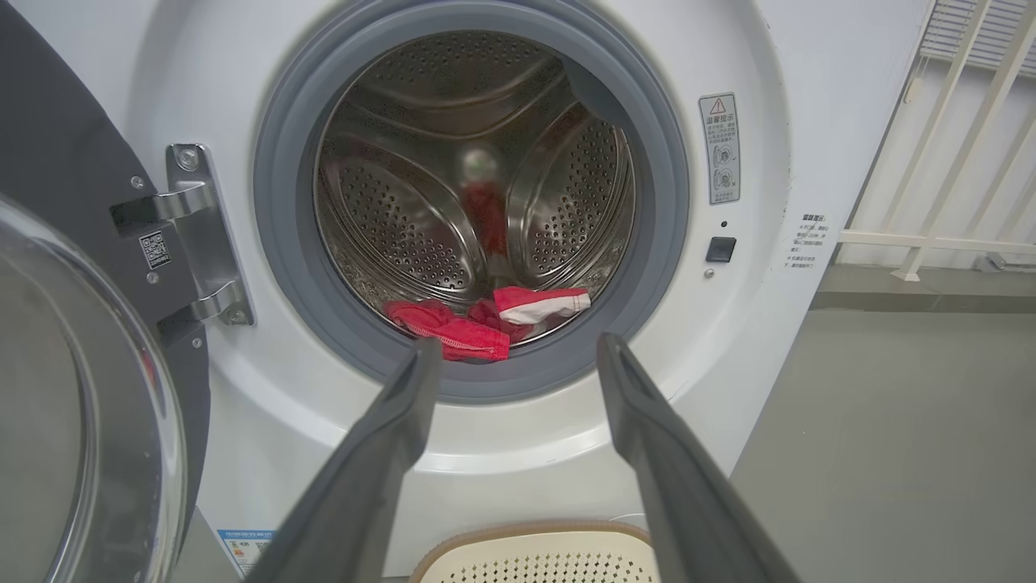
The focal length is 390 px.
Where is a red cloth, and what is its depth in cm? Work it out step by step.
Pixel: (483, 312)
Endpoints: (472, 305), (526, 335)
Size in pixels = √((526 - 472)² + (335 - 305)²) = 62 px
True size ≈ 7.7 cm
Distance = focal length × true size / size in pixels = 390 × 7.7 / 62 = 48.4 cm
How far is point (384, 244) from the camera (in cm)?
69.0
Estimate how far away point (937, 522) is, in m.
0.634
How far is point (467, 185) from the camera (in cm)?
65.0
